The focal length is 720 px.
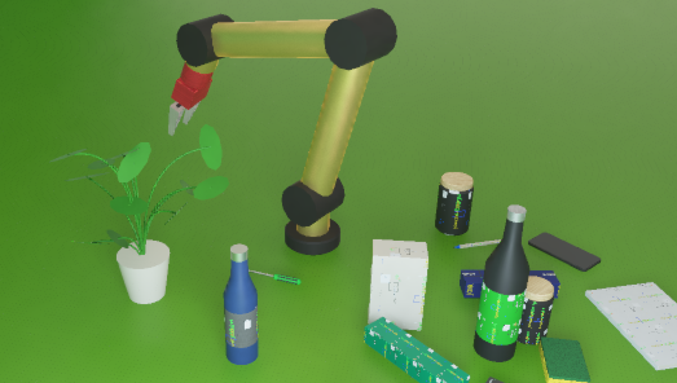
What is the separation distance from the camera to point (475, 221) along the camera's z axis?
1798 millimetres

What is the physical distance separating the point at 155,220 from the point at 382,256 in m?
0.665

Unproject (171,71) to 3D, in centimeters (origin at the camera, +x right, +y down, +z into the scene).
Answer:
(-64.4, -46.2, 272.0)

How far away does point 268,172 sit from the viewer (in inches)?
78.47

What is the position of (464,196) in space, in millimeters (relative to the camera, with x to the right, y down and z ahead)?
(288, 10, 1680)

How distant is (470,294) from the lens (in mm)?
1516

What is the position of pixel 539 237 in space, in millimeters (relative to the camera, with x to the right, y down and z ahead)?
(470, 107, 1730)

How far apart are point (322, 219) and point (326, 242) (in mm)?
53

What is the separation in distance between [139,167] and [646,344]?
101.4 centimetres

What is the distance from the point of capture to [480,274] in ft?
5.020

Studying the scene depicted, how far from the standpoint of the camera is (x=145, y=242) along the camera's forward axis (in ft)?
4.695

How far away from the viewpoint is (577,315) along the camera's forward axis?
1487mm

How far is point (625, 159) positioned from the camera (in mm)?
2148

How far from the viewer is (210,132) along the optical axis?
1.391m

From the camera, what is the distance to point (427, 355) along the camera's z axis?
4.276 ft

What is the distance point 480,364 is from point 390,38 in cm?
63.5

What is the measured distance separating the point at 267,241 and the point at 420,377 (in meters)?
0.543
